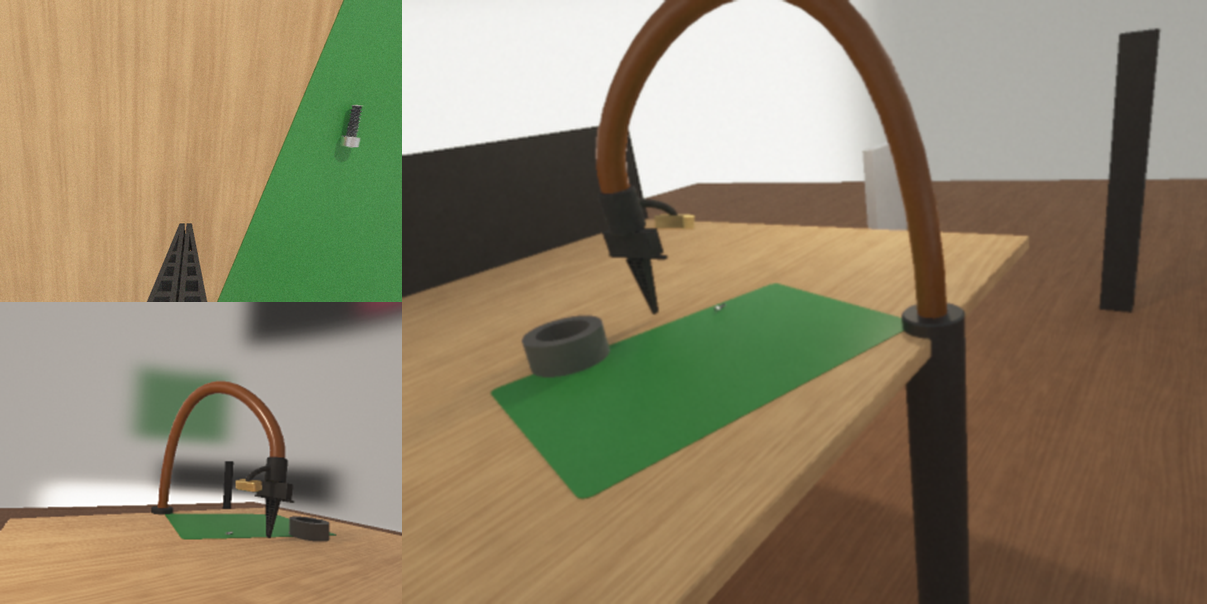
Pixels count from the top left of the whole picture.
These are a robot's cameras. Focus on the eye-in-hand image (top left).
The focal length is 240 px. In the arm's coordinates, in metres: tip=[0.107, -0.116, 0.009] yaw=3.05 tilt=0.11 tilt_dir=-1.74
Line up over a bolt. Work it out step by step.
Bolt: pixel (352, 129)
Where the gripper would land: (187, 220)
Offset right in the image ~ 0.092 m
Offset up in the image ~ 0.058 m
Image right, in the arm's axes = (cos(yaw), sin(yaw)) = (cos(3.05), sin(3.05)) = (-0.996, 0.091)
Image up, in the arm's axes = (-sin(yaw), cos(yaw)) = (-0.091, -0.996)
Move = offset right * image right + offset up * image up = 0.092 * (-0.996, 0.091) + 0.058 * (-0.091, -0.996) = (-0.097, -0.049) m
New position = tip + move = (0.107, -0.116) + (-0.097, -0.049) = (0.010, -0.165) m
Length of the move = sqrt((-0.097)**2 + (-0.049)**2) = 0.109 m
Lined up to begin with (within 0.02 m)? 0.109 >= 0.02, so no
